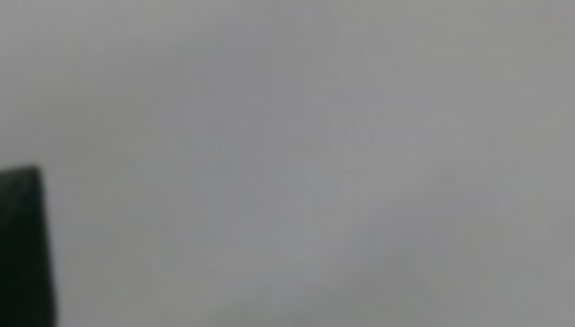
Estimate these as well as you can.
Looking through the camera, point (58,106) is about 16.3 centimeters away.
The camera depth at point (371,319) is 14.0 centimeters.
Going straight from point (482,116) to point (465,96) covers 0.7 centimeters.
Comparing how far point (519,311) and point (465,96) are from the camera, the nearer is point (519,311).
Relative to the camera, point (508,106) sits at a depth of 17.8 centimeters.
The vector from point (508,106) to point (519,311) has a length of 5.5 centimeters.
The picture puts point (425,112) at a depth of 17.4 centimeters.
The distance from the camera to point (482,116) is 17.5 centimeters.
